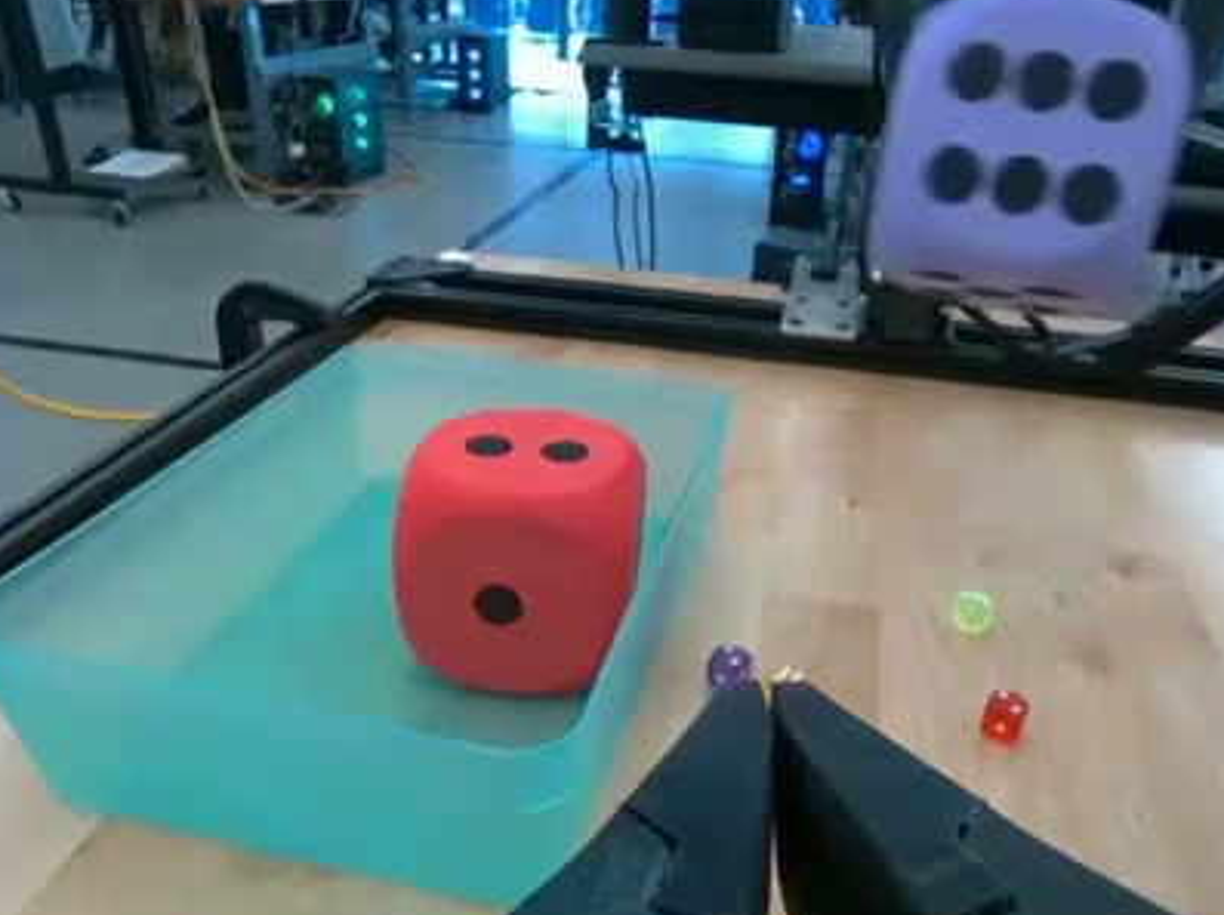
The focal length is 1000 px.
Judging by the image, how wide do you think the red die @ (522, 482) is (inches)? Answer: 3 inches
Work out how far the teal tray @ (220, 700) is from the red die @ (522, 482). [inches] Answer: 4 inches
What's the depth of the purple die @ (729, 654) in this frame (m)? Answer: 0.37 metres
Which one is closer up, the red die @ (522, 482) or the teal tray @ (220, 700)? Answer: the teal tray
